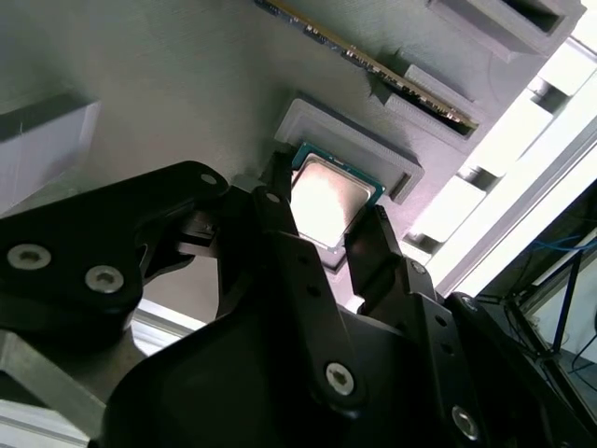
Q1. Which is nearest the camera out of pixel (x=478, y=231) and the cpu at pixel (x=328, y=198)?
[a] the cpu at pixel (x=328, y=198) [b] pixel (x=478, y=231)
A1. [a] the cpu at pixel (x=328, y=198)

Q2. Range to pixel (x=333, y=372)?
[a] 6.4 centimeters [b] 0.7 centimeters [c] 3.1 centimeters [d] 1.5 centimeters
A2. [a] 6.4 centimeters

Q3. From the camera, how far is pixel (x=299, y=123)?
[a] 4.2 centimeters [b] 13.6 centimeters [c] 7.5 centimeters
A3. [b] 13.6 centimeters

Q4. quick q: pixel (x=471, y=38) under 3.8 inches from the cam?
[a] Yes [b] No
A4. [b] No

